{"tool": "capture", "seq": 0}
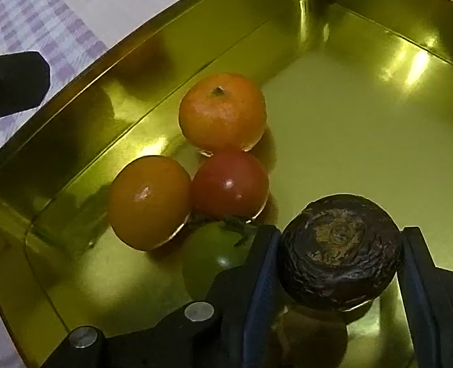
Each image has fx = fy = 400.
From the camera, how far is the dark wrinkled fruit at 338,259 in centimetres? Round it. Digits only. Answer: 10
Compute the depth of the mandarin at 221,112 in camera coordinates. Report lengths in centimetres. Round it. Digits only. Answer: 16
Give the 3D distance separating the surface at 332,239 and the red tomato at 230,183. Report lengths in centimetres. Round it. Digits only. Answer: 6
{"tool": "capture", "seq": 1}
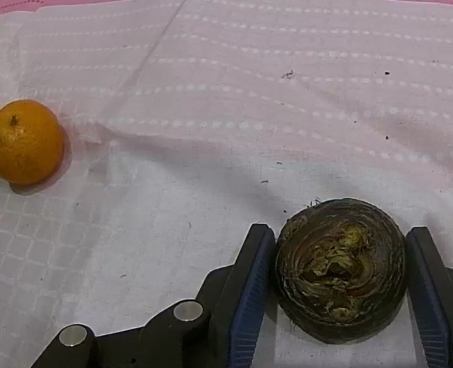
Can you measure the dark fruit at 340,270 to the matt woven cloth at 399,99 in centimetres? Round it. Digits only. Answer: 9
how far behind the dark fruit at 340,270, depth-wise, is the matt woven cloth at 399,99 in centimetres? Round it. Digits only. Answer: 6
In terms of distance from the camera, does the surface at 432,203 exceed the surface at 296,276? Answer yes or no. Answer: yes
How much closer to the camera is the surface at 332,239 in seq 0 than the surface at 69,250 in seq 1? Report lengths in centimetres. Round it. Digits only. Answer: 4
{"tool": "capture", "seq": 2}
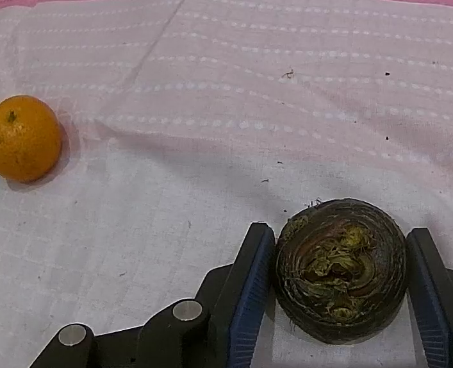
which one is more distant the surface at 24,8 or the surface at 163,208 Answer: surface at 24,8
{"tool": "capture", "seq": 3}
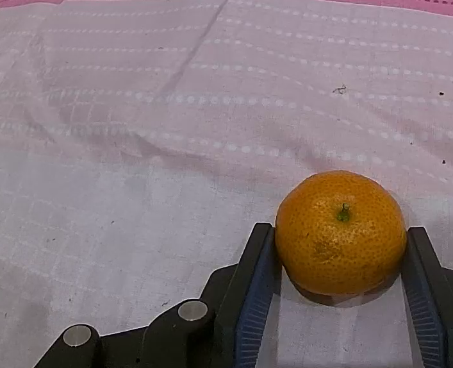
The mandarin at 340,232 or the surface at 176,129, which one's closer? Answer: mandarin at 340,232
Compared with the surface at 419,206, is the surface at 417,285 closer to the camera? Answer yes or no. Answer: yes
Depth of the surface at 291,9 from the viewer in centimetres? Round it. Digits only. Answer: 20
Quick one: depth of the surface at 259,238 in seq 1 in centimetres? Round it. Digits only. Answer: 11
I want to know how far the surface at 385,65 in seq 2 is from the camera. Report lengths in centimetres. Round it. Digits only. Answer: 17
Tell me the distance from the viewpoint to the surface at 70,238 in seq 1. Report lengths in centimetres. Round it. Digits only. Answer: 15
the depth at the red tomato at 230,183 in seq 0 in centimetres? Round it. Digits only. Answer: 15
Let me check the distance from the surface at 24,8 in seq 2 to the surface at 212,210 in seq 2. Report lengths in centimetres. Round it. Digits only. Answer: 26
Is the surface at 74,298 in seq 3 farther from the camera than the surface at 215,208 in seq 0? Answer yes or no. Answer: no
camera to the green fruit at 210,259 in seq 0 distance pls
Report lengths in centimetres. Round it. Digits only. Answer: 14
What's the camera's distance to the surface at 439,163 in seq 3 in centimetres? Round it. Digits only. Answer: 13
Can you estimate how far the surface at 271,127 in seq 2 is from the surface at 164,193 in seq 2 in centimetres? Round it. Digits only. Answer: 5
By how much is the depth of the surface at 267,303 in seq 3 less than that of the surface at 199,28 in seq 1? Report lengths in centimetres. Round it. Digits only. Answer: 10
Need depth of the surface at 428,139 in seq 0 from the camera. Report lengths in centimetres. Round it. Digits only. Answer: 17
